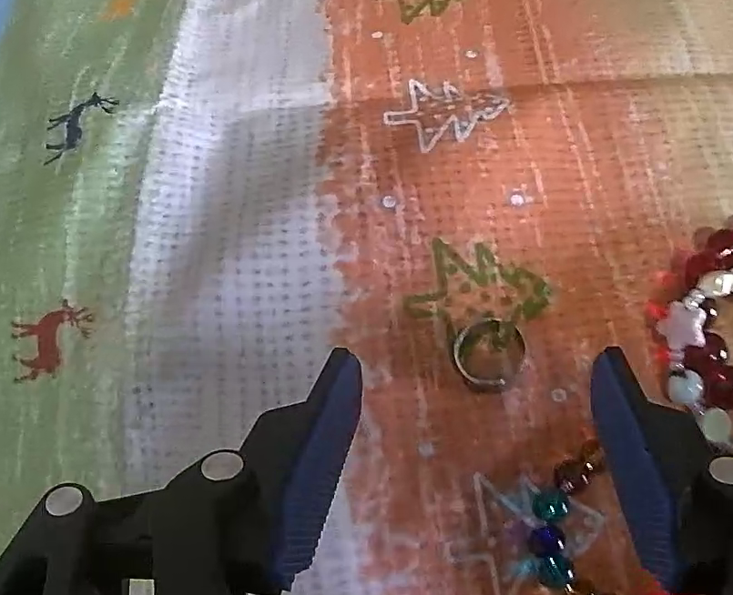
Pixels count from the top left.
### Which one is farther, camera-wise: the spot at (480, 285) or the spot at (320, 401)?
spot at (480, 285)

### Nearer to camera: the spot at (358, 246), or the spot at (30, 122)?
spot at (358, 246)

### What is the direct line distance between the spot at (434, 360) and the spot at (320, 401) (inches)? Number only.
2.2

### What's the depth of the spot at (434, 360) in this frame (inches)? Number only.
6.0

